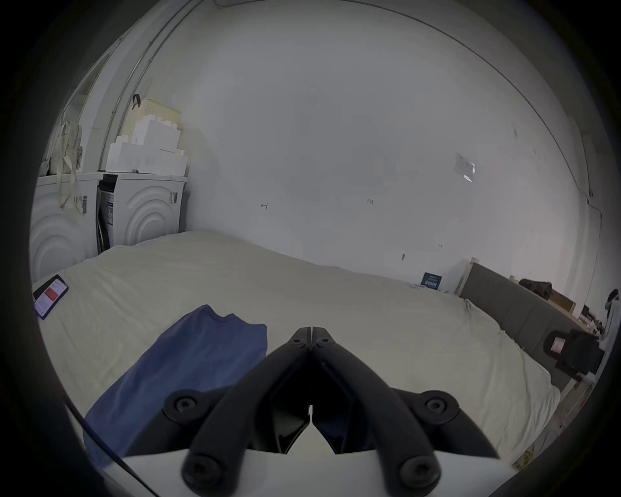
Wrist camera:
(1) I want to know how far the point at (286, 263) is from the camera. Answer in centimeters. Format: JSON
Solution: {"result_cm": 97.8}
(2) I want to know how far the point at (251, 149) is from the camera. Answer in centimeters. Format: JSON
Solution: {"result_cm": 105.0}
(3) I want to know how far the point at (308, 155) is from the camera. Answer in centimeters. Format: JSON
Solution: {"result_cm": 103.9}
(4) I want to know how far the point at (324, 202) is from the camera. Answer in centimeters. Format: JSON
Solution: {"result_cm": 109.7}
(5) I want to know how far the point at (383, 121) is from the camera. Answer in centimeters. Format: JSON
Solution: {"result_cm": 94.2}
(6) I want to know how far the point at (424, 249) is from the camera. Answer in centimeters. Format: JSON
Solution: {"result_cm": 111.4}
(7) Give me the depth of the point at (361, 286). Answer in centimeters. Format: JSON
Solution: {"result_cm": 90.3}
